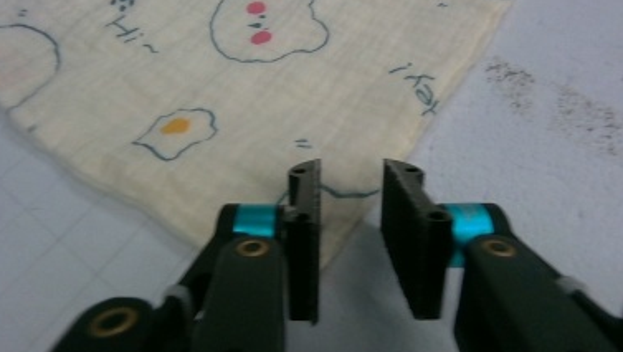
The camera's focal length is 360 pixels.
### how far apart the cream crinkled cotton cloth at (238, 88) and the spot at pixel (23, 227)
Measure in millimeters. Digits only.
89

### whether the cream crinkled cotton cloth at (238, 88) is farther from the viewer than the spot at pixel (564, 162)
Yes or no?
Yes.

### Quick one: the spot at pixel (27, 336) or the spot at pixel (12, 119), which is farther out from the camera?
spot at pixel (12, 119)

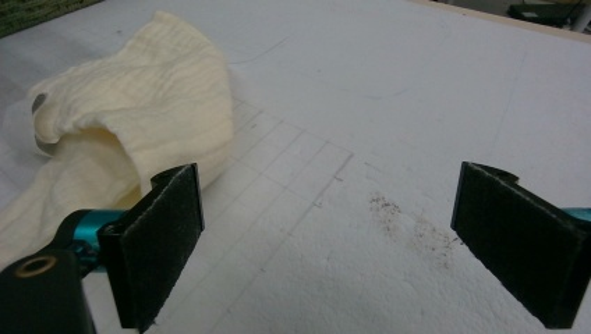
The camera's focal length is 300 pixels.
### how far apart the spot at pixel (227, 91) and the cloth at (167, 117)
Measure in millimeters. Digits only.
52

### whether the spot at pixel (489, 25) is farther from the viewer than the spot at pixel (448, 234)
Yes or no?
Yes.

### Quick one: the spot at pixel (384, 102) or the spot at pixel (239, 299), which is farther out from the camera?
spot at pixel (384, 102)

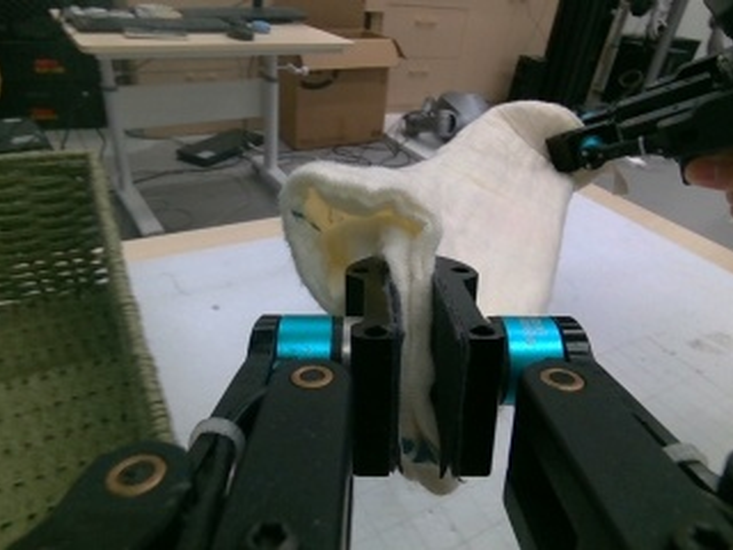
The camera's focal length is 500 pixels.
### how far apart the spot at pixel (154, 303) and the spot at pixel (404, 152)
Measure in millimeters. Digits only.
2319

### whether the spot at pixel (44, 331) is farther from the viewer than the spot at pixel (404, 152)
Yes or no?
No.

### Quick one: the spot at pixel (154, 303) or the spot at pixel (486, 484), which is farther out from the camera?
spot at pixel (154, 303)

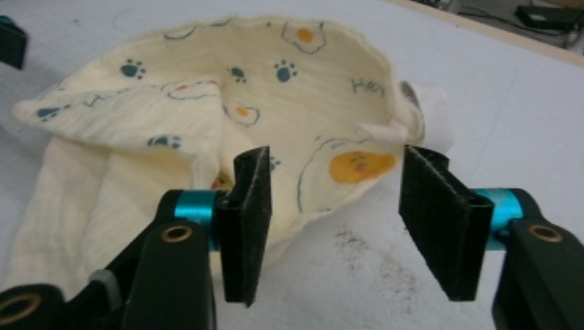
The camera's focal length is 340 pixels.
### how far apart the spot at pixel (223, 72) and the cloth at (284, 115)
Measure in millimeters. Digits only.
49

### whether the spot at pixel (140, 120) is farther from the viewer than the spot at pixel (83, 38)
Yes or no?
No.

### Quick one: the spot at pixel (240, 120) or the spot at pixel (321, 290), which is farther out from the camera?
spot at pixel (240, 120)

